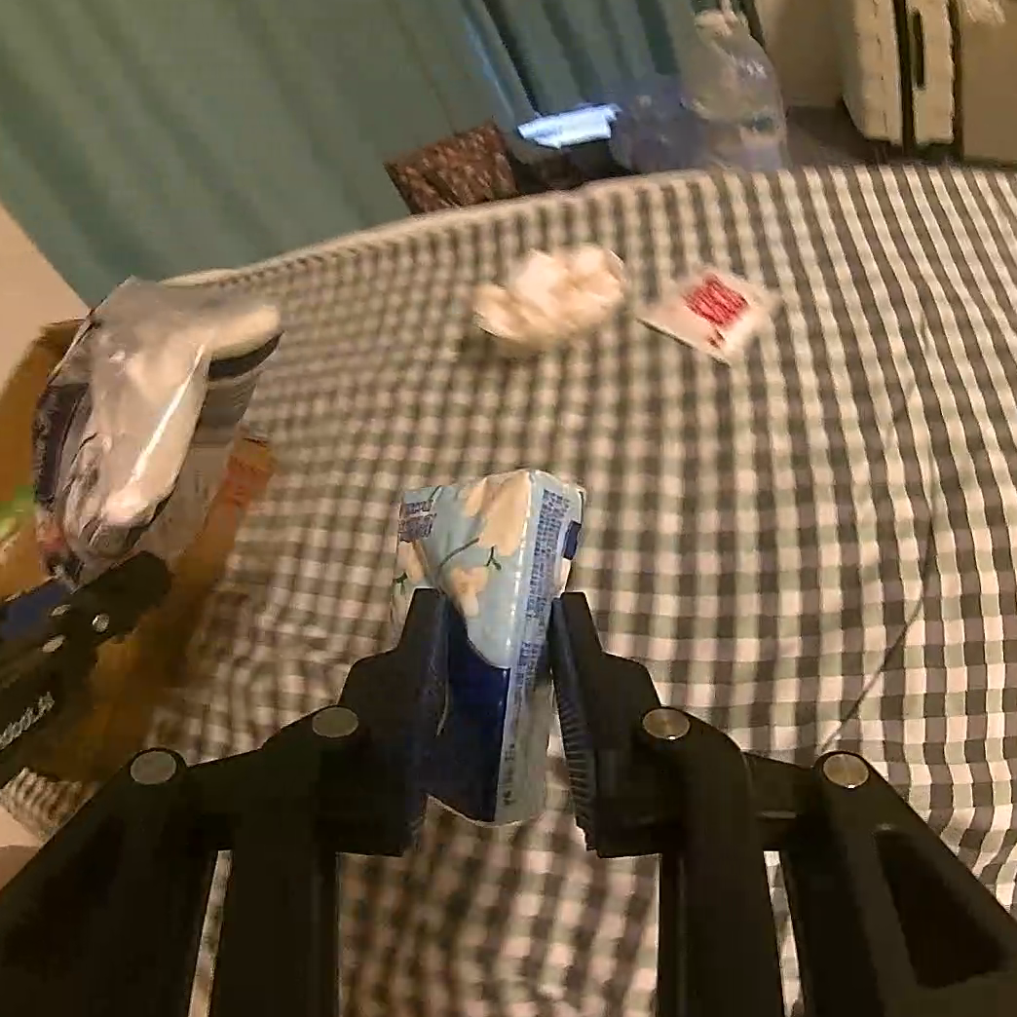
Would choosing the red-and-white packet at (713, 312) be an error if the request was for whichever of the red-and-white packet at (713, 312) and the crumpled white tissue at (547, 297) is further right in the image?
No.
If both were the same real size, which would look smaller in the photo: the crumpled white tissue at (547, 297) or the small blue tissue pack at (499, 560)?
The crumpled white tissue.
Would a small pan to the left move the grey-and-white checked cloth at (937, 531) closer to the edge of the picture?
Yes.
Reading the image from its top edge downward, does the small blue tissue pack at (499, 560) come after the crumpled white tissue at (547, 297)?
Yes.
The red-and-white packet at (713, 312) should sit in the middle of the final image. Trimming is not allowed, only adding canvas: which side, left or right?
Right.
